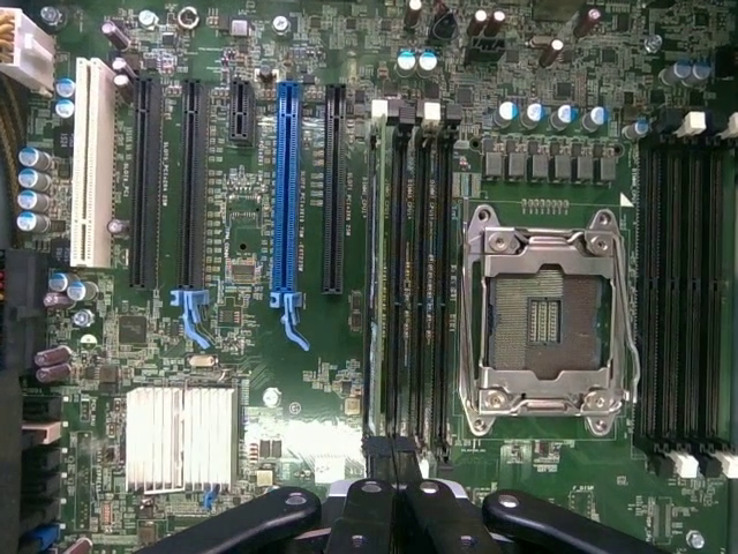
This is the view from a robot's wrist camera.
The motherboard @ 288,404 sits 20.2 cm from the camera.
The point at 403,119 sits 18.6 cm from the camera.
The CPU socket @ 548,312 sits 20.5 cm from the camera.
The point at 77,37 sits 20.0 cm from the camera.
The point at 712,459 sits 19.3 cm from the camera.
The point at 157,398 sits 19.2 cm from the camera.
